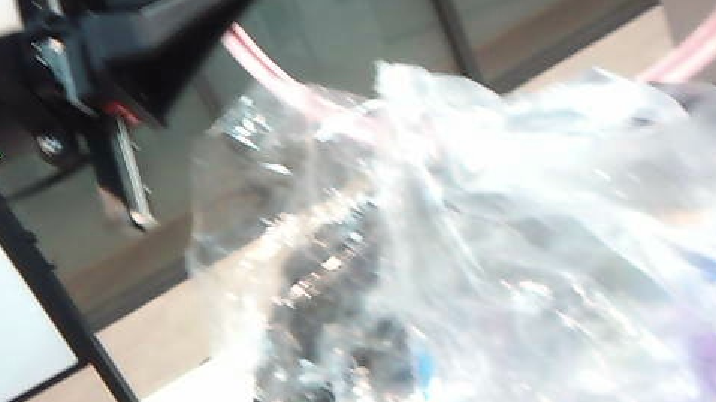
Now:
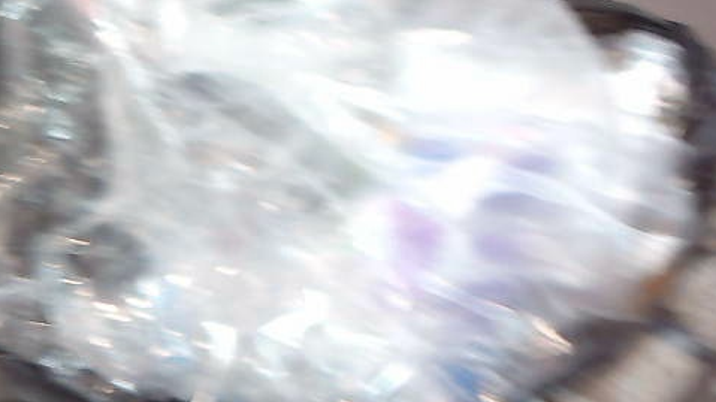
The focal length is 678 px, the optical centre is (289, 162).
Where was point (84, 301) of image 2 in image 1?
[367, 393]
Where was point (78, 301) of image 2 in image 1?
[361, 392]
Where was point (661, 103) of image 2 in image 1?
out of view
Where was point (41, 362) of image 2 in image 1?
out of view
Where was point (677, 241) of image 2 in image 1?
out of view
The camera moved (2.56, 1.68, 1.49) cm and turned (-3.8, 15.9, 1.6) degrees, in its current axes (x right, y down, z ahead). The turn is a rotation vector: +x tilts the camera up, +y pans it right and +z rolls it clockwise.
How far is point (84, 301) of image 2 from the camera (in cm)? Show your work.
Match in image 1: (367, 393)
Lens distortion: small
Corrected for the turn = (367, 393) rotated by (3.8, -15.9, -1.6) degrees = (184, 345)
Disparity in x = 184 − 84 = 100 px
Pixels from centre = 184 − 289 = -105 px
Depth = (focal length × move right − pixels from centre × move ahead) / disparity = (678 × 2.56 − (-105) × 1.49) / 100 = (1735.68 − (-156.45)) / 100 = 1892.13 / 100 = 18.9 cm
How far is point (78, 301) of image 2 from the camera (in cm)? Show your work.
Match in image 1: (361, 392)
Lens distortion: small
Corrected for the turn = (361, 392) rotated by (3.8, -15.9, -1.6) degrees = (178, 345)
Disparity in x = 178 − 78 = 100 px
Pixels from centre = 178 − 289 = -111 px
Depth = (focal length × move right − pixels from centre × move ahead) / disparity = (678 × 2.56 − (-111) × 1.49) / 100 = (1735.68 − (-165.39)) / 100 = 1901.07 / 100 = 19.0 cm
